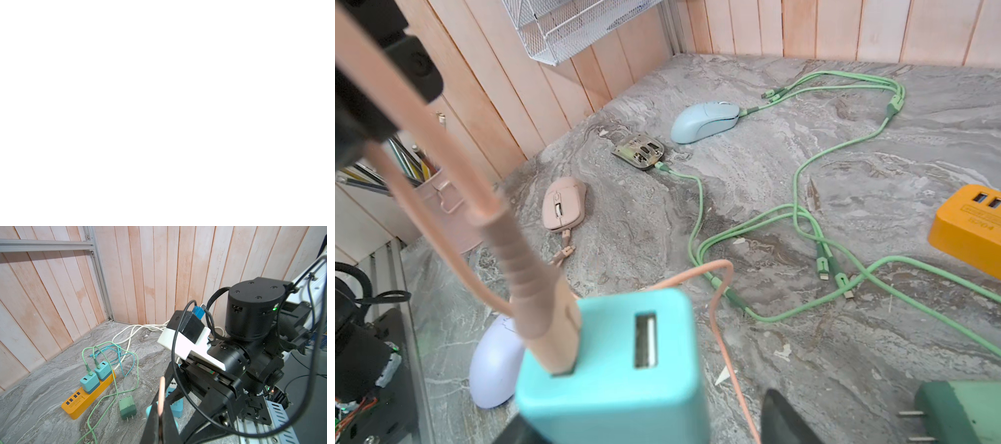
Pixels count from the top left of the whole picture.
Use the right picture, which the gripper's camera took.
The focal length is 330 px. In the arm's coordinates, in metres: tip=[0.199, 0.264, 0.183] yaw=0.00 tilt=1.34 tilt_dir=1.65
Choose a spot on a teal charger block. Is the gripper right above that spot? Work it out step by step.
Teal charger block: at (612, 381)
Spot straight below the gripper: (660, 410)
Gap right in the image ≈ 0.000 m
Gap up in the image ≈ -0.007 m (measured parallel to the ground, though from here the point appears above the landing spot)
Image right, in the arm's axes = (cos(yaw), sin(yaw)) = (cos(0.00), sin(0.00)) = (1.000, 0.000)
Image up, in the arm's axes = (-sin(yaw), cos(yaw)) = (0.000, 1.000)
Move = gap right × image right + gap up × image up = 0.000 × (1.000, 0.000) + (-0.007) × (0.000, 1.000) = (0.000, -0.007) m
Target = tip + move = (0.199, 0.264) + (0.000, -0.007) = (0.199, 0.257) m
Distance to move = √(0.000² + (-0.007)²) = 0.007 m
Lined up (within 0.02 m)? 0.007 < 0.02, so yes
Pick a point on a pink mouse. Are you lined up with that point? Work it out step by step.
Pink mouse: at (562, 203)
Spot straight below the gripper: (660, 410)
Gap right in the image ≈ -0.189 m
Gap up in the image ≈ 0.332 m
Image right, in the arm's axes = (cos(yaw), sin(yaw)) = (cos(0.00), sin(0.00)) = (1.000, 0.000)
Image up, in the arm's axes = (-sin(yaw), cos(yaw)) = (0.000, 1.000)
Move = gap right × image right + gap up × image up = -0.189 × (1.000, 0.000) + 0.332 × (0.000, 1.000) = (-0.189, 0.332) m
Target = tip + move = (0.199, 0.264) + (-0.189, 0.332) = (0.010, 0.596) m
Distance to move = √((-0.189)² + 0.332²) = 0.382 m
Lined up (within 0.02 m)? 0.382 ≥ 0.02, so no
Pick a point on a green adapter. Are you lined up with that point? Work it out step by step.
Green adapter: at (983, 428)
Spot straight below the gripper: (660, 410)
Gap right in the image ≈ 0.135 m
Gap up in the image ≈ 0.030 m (measured parallel to the ground, though from here the point appears below the landing spot)
Image right, in the arm's axes = (cos(yaw), sin(yaw)) = (cos(0.00), sin(0.00)) = (1.000, 0.000)
Image up, in the arm's axes = (-sin(yaw), cos(yaw)) = (0.000, 1.000)
Move = gap right × image right + gap up × image up = 0.135 × (1.000, 0.000) + 0.030 × (0.000, 1.000) = (0.135, 0.030) m
Target = tip + move = (0.199, 0.264) + (0.135, 0.030) = (0.334, 0.294) m
Distance to move = √(0.135² + 0.030²) = 0.138 m
Lined up (within 0.02 m)? 0.138 ≥ 0.02, so no
